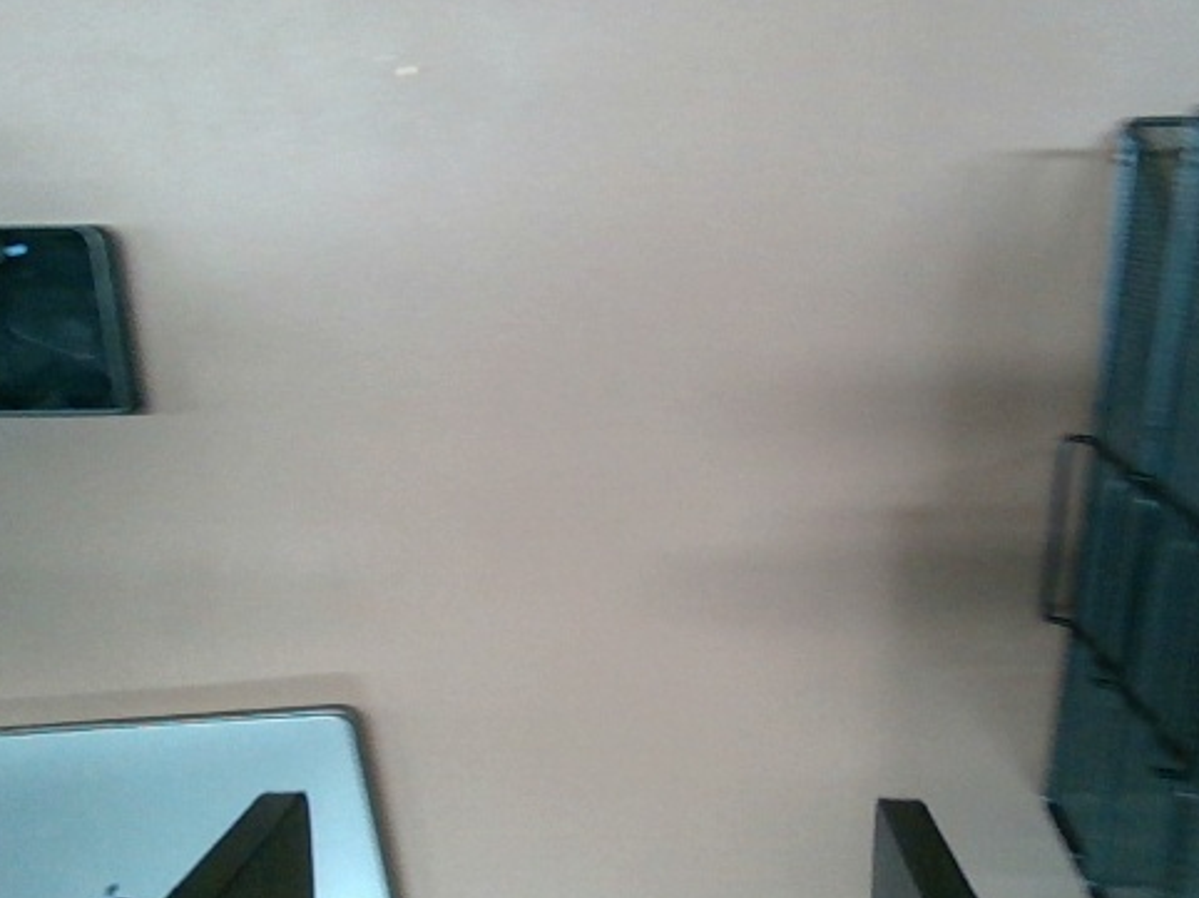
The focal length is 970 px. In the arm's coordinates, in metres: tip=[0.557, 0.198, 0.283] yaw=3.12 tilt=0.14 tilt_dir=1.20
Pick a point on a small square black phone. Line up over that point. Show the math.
Small square black phone: pixel (38, 294)
Where the gripper would land: (664, 452)
Gap right in the picture ≈ -0.279 m
Gap up in the picture ≈ 0.075 m
Picture right, in the arm's axes = (cos(yaw), sin(yaw)) = (cos(3.12), sin(3.12)) = (-1.000, 0.022)
Picture up, in the arm's axes = (-sin(yaw), cos(yaw)) = (-0.022, -1.000)
Move = gap right × picture right + gap up × picture up = -0.279 × (-1.000, 0.022) + 0.075 × (-0.022, -1.000) = (0.277, -0.081) m
Target = tip + move = (0.557, 0.198) + (0.277, -0.081) = (0.834, 0.117) m
Distance to move = √(0.277² + (-0.081)²) = 0.289 m
Already lined up (within 0.02 m)? 0.289 ≥ 0.02, so no
